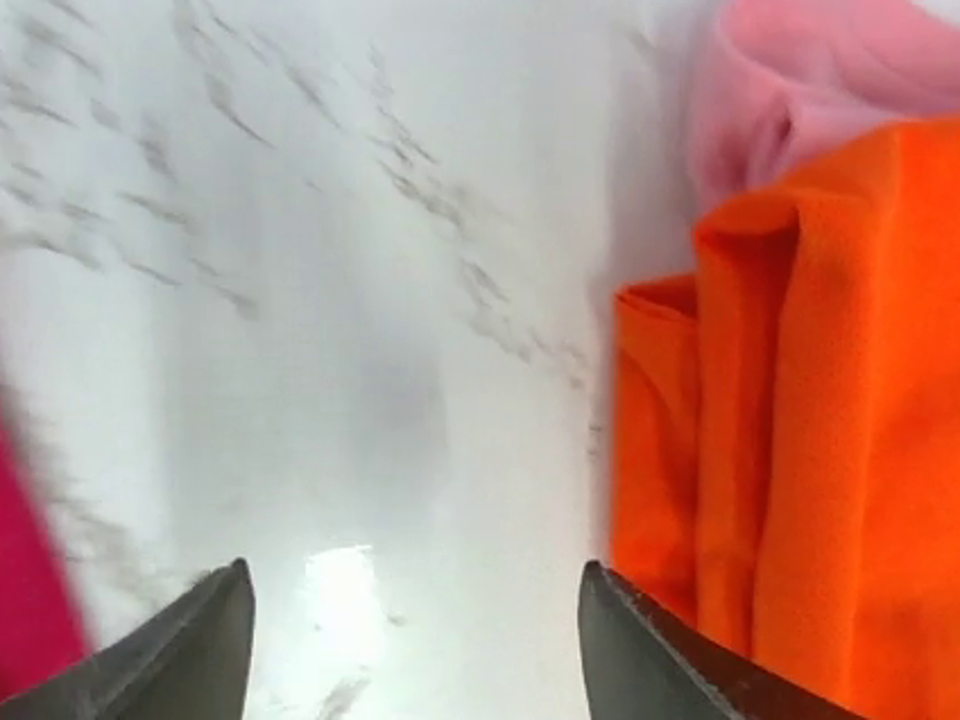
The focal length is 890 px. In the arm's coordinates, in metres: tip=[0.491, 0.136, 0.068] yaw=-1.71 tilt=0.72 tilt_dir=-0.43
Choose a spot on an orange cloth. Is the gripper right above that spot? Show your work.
Orange cloth: pixel (884, 410)
Going straight down, the gripper lands at: (359, 524)
Error right in the image ≈ 0.098 m
Error up in the image ≈ 0.027 m
Image right, in the arm's axes = (cos(yaw), sin(yaw)) = (cos(-1.71), sin(-1.71)) = (-0.139, -0.990)
Image up, in the arm's axes = (-sin(yaw), cos(yaw)) = (0.990, -0.139)
Move = error right · image right + error up · image up = 0.098 · (-0.139, -0.990) + 0.027 · (0.990, -0.139) = (0.013, -0.101) m
Target = tip + move = (0.491, 0.136) + (0.013, -0.101) = (0.504, 0.035) m
Distance to move = √(0.013² + (-0.101)²) = 0.102 m
Lined up (within 0.02 m)? 0.102 ≥ 0.02, so no
